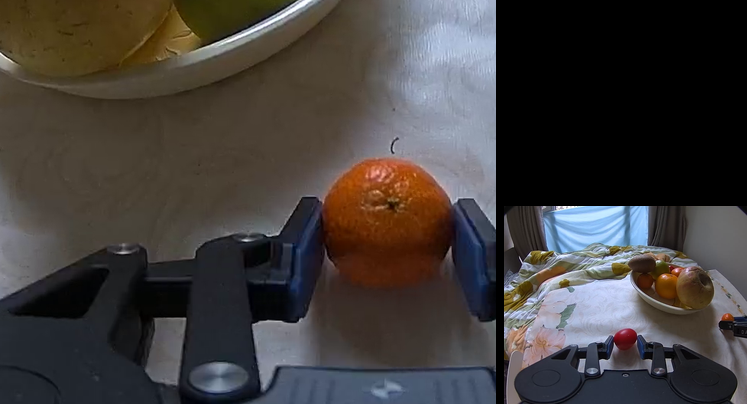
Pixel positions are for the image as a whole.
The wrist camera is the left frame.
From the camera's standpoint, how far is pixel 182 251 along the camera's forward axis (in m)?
0.175

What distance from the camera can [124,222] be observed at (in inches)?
7.27

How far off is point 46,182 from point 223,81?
0.075 meters

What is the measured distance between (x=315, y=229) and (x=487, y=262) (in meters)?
0.039

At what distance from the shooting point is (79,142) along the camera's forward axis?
0.205 meters

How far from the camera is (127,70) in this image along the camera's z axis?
168mm

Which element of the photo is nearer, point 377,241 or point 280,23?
point 377,241

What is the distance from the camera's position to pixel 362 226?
4.87 inches

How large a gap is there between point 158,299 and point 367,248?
0.164ft

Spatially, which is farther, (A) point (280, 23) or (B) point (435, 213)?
(A) point (280, 23)

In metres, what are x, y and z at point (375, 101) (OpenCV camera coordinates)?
(0.042, -0.033, 0.185)

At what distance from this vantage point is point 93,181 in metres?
0.195

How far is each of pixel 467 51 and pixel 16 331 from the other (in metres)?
0.173

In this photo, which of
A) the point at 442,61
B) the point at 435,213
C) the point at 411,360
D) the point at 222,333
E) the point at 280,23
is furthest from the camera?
the point at 442,61

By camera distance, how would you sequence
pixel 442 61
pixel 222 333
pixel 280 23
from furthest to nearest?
pixel 442 61 > pixel 280 23 > pixel 222 333

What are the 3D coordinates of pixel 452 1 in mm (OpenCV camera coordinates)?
(78, -76, 199)

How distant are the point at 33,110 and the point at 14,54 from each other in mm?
68

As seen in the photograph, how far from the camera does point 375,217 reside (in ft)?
0.402

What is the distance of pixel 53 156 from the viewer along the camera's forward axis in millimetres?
205

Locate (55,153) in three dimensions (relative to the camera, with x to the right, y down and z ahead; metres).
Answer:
(-0.073, -0.015, 0.205)

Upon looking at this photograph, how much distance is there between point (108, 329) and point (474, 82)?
0.152m

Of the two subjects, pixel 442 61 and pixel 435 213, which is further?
pixel 442 61

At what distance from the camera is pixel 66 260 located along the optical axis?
0.600 feet
